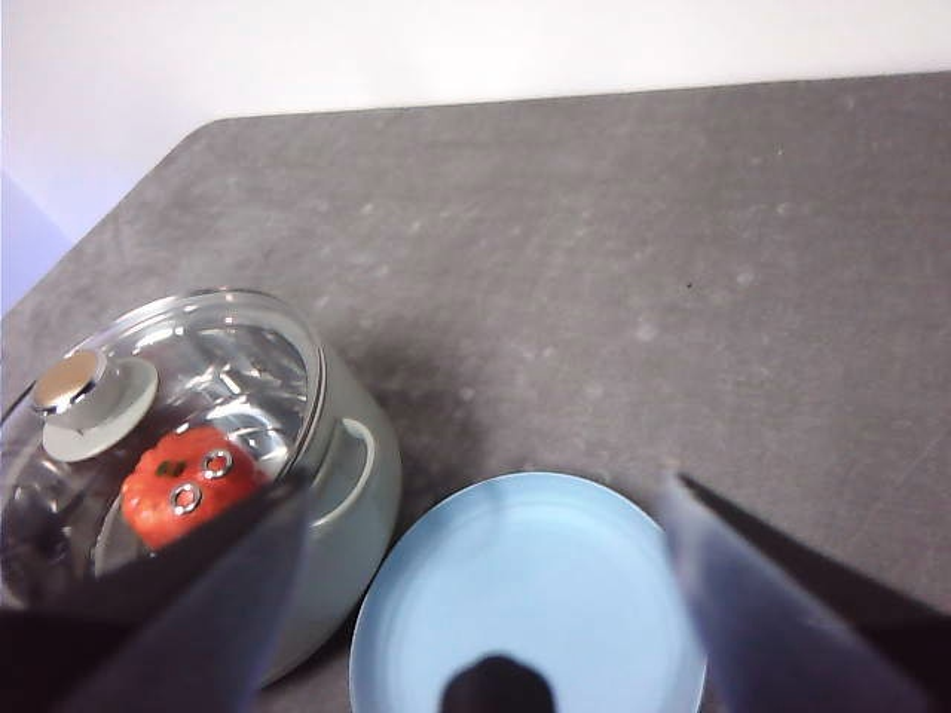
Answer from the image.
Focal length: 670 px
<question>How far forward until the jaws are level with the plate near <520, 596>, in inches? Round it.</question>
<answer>8 in</answer>
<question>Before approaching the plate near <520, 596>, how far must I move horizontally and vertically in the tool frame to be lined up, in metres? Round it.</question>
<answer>0.02 m right and 0.21 m down</answer>
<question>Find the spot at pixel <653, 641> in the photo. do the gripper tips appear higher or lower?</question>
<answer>higher</answer>
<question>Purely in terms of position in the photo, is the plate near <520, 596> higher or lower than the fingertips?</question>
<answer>lower</answer>
